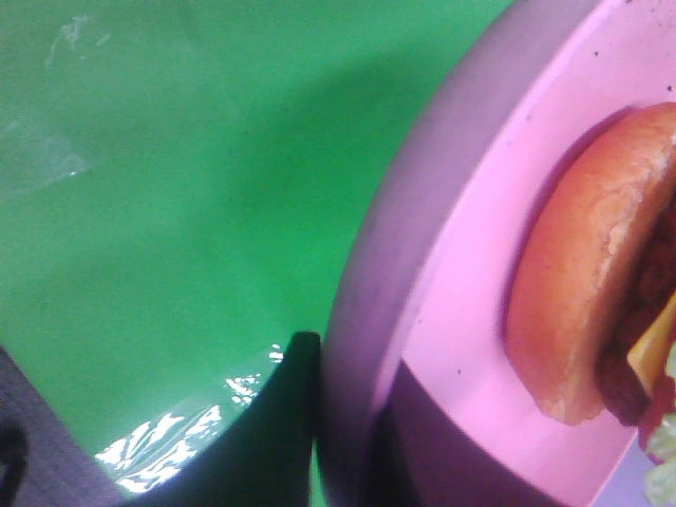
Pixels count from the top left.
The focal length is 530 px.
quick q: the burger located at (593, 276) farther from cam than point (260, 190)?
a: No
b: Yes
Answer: a: No
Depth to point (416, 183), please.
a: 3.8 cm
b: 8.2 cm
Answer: b: 8.2 cm
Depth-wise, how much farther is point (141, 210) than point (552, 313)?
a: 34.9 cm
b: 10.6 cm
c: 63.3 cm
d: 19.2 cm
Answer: b: 10.6 cm
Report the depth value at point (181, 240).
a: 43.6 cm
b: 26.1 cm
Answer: b: 26.1 cm
